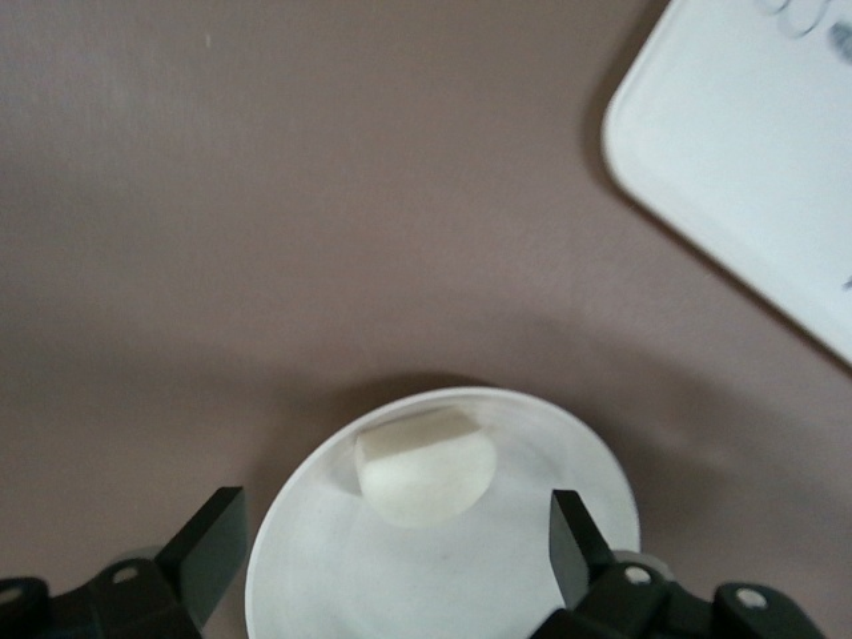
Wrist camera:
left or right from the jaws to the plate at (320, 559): left
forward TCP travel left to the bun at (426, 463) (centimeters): 9.2
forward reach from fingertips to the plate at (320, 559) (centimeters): 8.7
